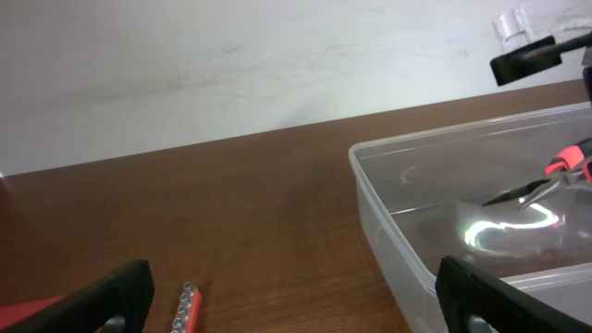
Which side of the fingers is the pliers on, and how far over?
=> Right by 24.4cm
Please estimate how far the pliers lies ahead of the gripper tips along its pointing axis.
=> Approx. 16.9cm
